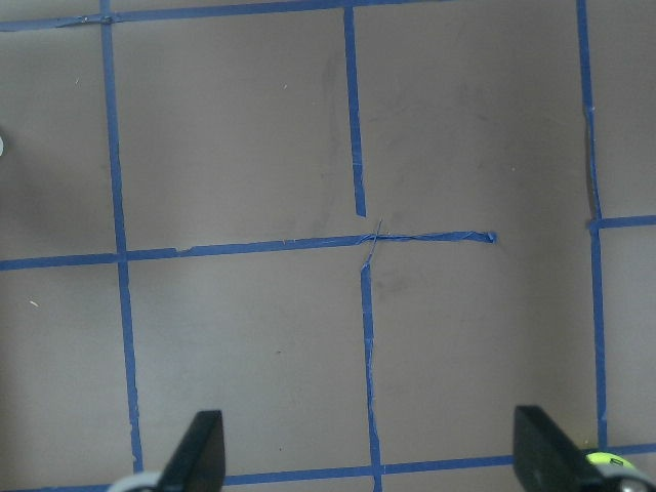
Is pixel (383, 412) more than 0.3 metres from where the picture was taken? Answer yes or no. Yes.
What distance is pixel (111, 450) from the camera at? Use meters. 0.498 metres, roughly.
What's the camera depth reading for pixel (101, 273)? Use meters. It's about 0.488 metres away.
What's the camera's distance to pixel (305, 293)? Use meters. Around 0.492 metres.
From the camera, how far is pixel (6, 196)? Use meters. 0.483 metres.
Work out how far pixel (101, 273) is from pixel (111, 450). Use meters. About 0.187 metres.
